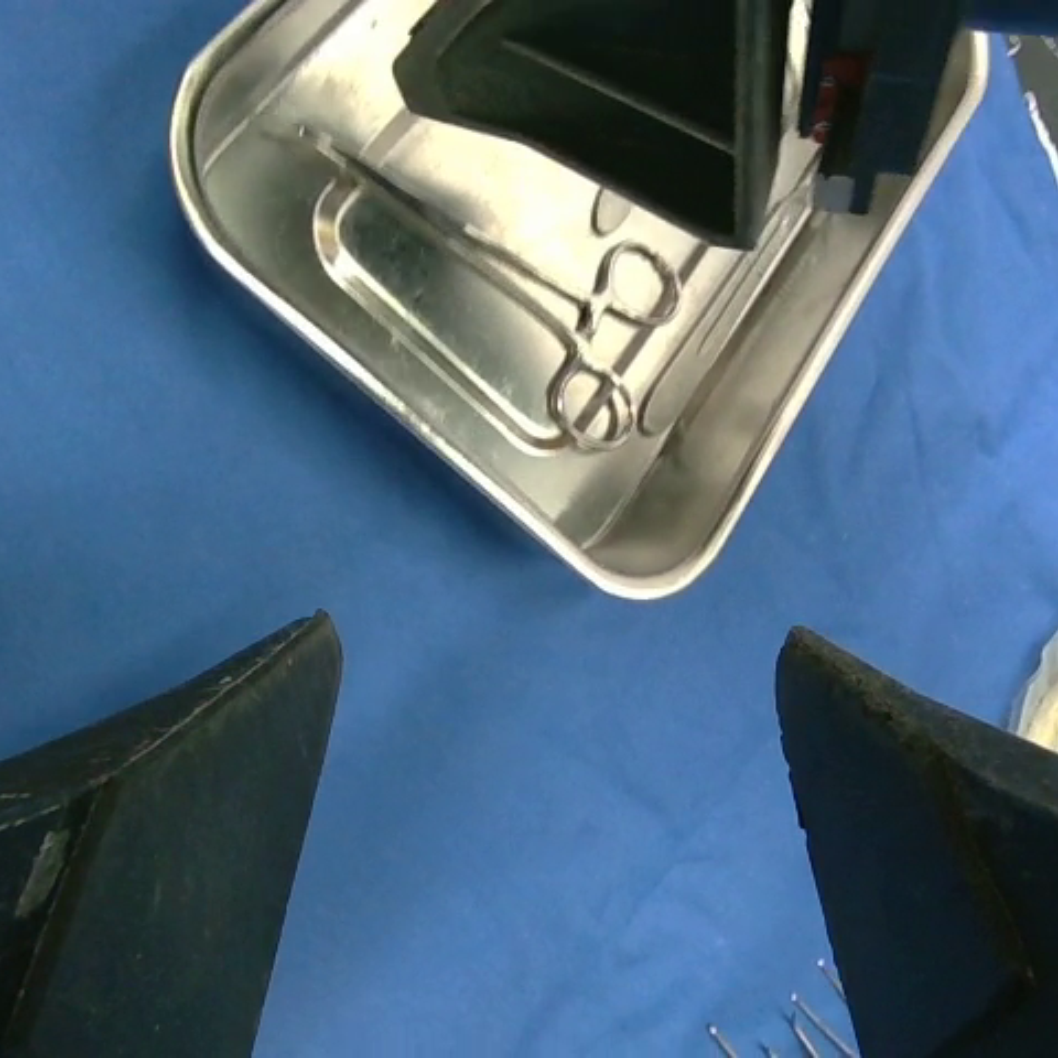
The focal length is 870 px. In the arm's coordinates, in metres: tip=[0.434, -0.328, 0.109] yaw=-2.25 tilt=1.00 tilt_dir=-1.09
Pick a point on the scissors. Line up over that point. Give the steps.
Scissors: pixel (574, 417)
Where the gripper would land: (377, 611)
Error right in the image ≈ 0.058 m
Error up in the image ≈ 0.055 m
Image right, in the arm's axes = (cos(yaw), sin(yaw)) = (cos(-2.25), sin(-2.25)) = (-0.628, -0.778)
Image up, in the arm's axes = (-sin(yaw), cos(yaw)) = (0.778, -0.628)
Move = error right · image right + error up · image up = 0.058 · (-0.628, -0.778) + 0.055 · (0.778, -0.628) = (0.006, -0.080) m
New position = tip + move = (0.434, -0.328) + (0.006, -0.080) = (0.440, -0.408) m
Length of the move = √(0.006² + (-0.080)²) = 0.080 m
Lined up before moving (within 0.02 m)? 0.080 ≥ 0.02, so no
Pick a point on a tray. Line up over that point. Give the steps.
Tray: pixel (609, 369)
Where the gripper would land: (377, 611)
Error right in the image ≈ 0.070 m
Error up in the image ≈ 0.071 m
Image right, in the arm's axes = (cos(yaw), sin(yaw)) = (cos(-2.25), sin(-2.25)) = (-0.628, -0.778)
Image up, in the arm's axes = (-sin(yaw), cos(yaw)) = (0.778, -0.628)
Move = error right · image right + error up · image up = 0.070 · (-0.628, -0.778) + 0.071 · (0.778, -0.628) = (0.011, -0.099) m
New position = tip + move = (0.434, -0.328) + (0.011, -0.099) = (0.445, -0.427) m
Length of the move = √(0.011² + (-0.099)²) = 0.100 m
Lined up before moving (within 0.02 m)? 0.100 ≥ 0.02, so no
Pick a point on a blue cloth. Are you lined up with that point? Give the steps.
Blue cloth: pixel (556, 865)
Where the gripper would land: (377, 611)
Error right in the image ≈ 0.054 m
Error up in the image ≈ -0.075 m
Image right, in the arm's axes = (cos(yaw), sin(yaw)) = (cos(-2.25), sin(-2.25)) = (-0.628, -0.778)
Image up, in the arm's axes = (-sin(yaw), cos(yaw)) = (0.778, -0.628)
Move = error right · image right + error up · image up = 0.054 · (-0.628, -0.778) + (-0.075) · (0.778, -0.628) = (-0.092, 0.005) m
New position = tip + move = (0.434, -0.328) + (-0.092, 0.005) = (0.342, -0.323) m
Length of the move = √((-0.092)² + 0.005²) = 0.092 m
Lined up (within 0.02 m)? 0.092 ≥ 0.02, so no
